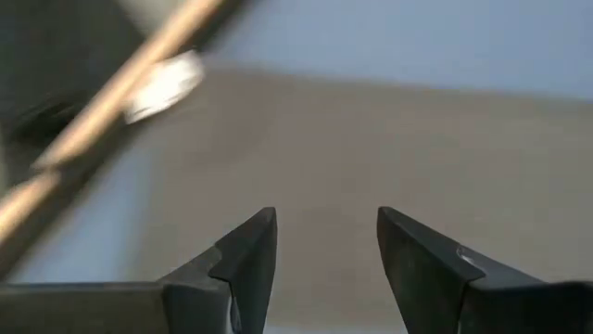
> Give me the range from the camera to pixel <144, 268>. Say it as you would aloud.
ten inches
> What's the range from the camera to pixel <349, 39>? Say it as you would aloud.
twelve inches
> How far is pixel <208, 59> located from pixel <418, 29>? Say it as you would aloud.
nine inches
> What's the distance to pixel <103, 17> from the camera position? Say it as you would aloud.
eleven inches
